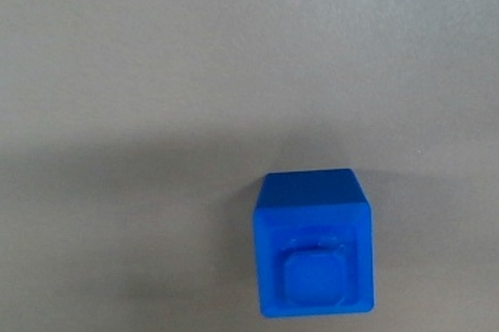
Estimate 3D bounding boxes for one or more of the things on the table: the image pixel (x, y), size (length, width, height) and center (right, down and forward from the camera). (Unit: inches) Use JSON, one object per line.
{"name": "blue plastic cube", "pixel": [312, 230], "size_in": [1.9, 1.8, 2.7], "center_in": [1.1, 1.1, 9.4]}

